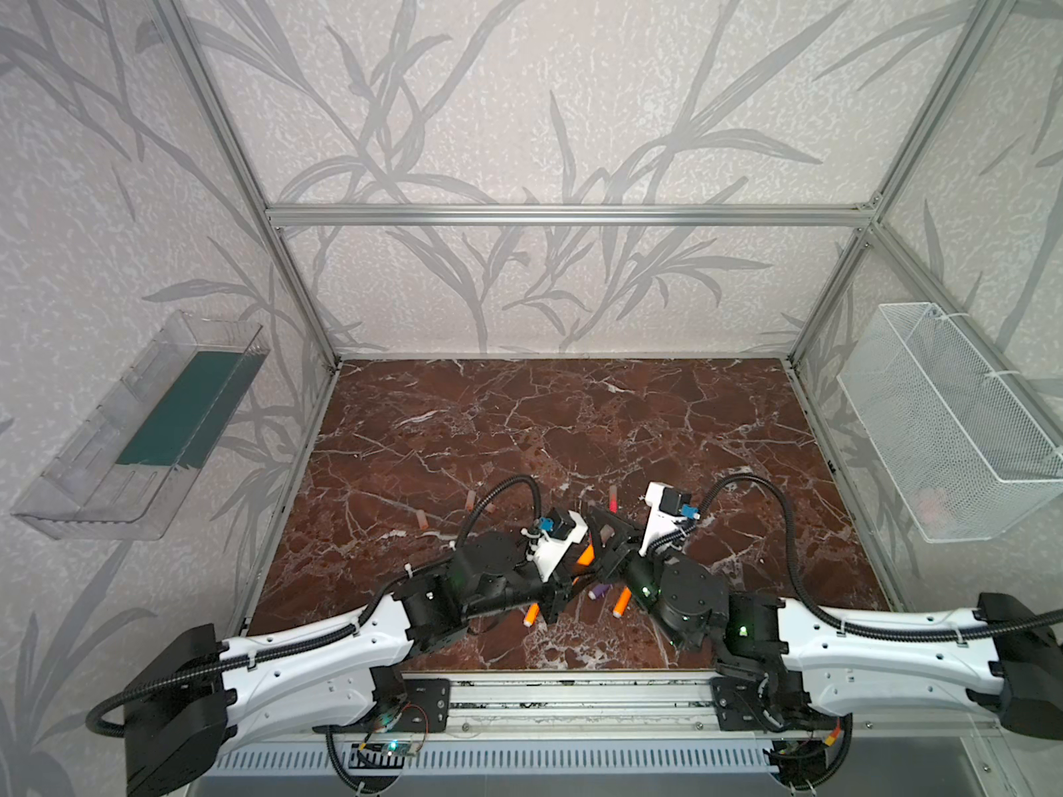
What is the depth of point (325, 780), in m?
0.702
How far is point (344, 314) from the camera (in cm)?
117.5
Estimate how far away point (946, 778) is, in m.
0.701
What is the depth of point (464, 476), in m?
1.018
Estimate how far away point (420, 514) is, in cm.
95.7
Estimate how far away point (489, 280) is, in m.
1.113
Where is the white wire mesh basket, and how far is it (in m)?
(947, 468), 0.793 m
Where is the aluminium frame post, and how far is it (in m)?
(216, 103), 0.800 m
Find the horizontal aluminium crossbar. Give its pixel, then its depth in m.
(272, 214), 0.954 m
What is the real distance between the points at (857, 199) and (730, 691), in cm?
93.1
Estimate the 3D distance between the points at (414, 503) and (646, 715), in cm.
55.0
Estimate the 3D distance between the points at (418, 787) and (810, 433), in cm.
99.7
